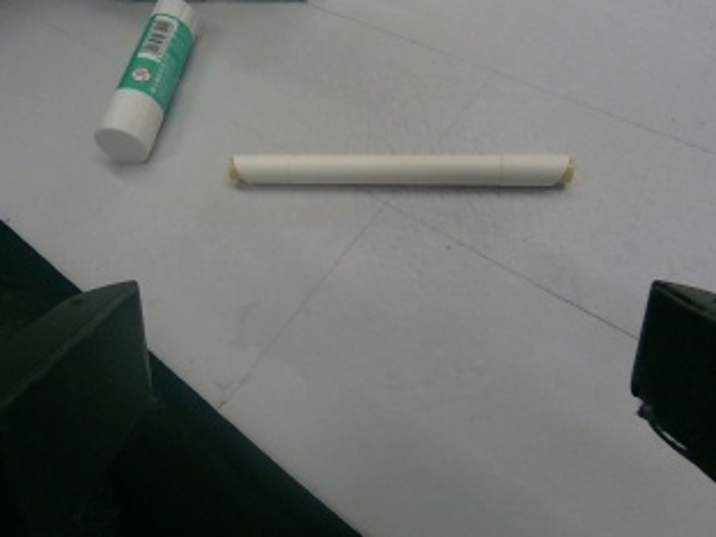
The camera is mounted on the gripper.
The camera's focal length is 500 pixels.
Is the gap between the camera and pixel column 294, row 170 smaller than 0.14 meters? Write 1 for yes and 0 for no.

0

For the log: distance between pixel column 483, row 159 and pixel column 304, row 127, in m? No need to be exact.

I'd say 0.09 meters.

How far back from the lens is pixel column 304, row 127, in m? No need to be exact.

I'd estimate 0.24 meters.

